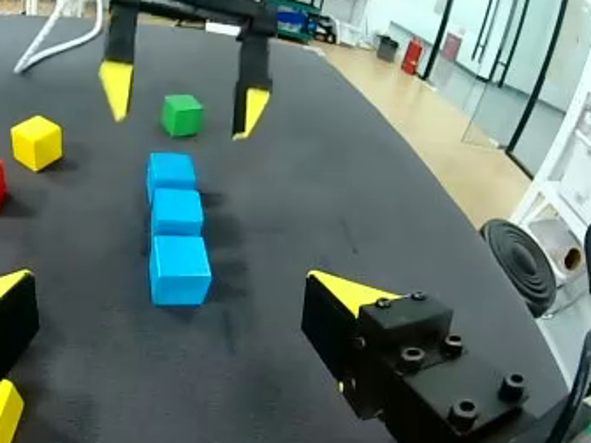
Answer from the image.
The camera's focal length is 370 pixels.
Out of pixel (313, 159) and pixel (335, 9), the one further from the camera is pixel (335, 9).
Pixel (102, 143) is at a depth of 291 mm.
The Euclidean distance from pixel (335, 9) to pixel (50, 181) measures 4840 mm.
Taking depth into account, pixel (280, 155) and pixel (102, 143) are 174 mm apart.
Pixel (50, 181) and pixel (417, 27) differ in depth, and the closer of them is pixel (50, 181).
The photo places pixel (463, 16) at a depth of 3572 mm.
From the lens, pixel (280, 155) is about 372 mm away.
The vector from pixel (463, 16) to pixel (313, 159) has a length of 4363 mm.
